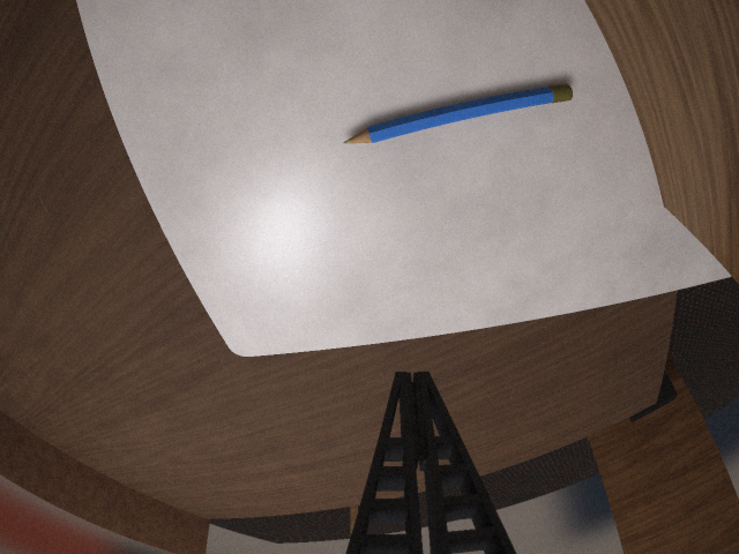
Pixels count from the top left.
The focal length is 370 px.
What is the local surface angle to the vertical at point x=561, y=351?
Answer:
~90 degrees
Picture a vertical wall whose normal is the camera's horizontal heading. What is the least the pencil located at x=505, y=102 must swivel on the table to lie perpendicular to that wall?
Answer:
~76 degrees
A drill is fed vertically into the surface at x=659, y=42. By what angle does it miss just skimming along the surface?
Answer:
~0 degrees
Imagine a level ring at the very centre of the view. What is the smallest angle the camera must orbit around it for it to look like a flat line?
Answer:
~50 degrees
